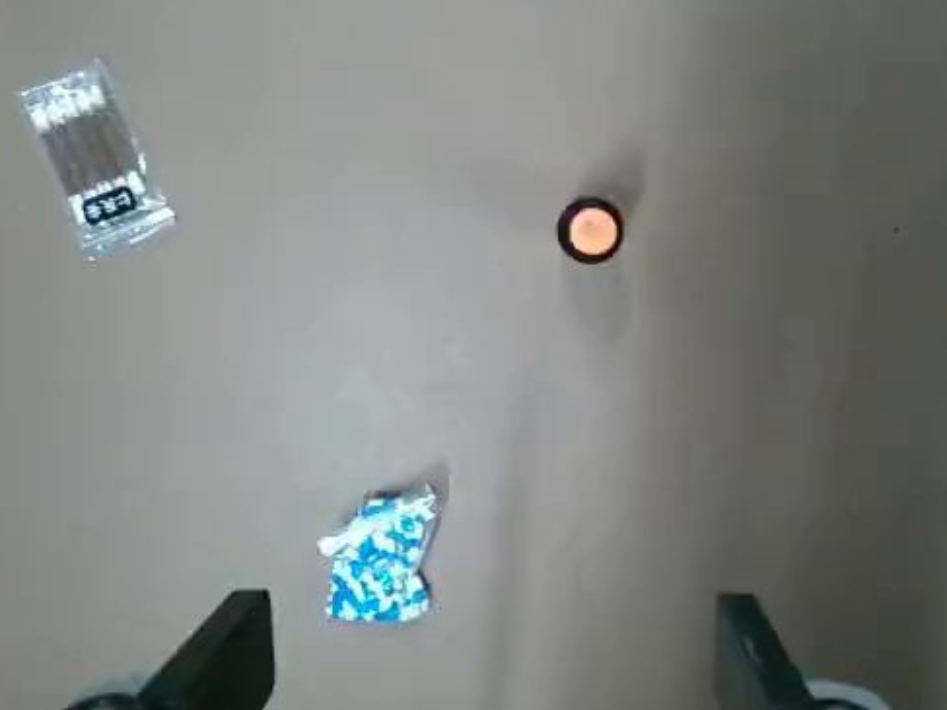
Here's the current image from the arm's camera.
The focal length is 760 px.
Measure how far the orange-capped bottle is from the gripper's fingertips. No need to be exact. Approx. 35 cm.
